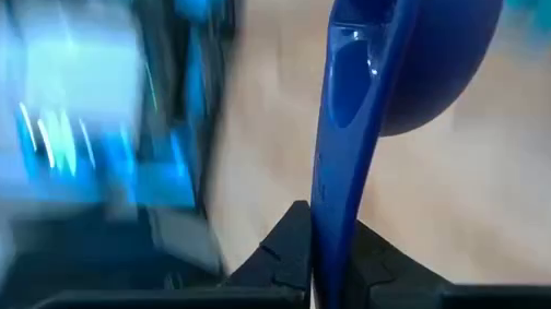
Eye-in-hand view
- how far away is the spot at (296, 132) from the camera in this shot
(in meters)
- Roughly 0.374 m
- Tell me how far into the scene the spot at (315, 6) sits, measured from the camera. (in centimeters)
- Roughly 35.8 cm
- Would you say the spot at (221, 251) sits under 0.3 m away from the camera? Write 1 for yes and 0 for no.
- 0
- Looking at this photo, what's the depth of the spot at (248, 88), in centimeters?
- Roughly 52.1 cm
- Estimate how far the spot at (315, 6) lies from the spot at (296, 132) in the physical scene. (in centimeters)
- Roughly 13.0 cm
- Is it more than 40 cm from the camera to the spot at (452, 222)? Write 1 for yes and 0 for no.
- 0
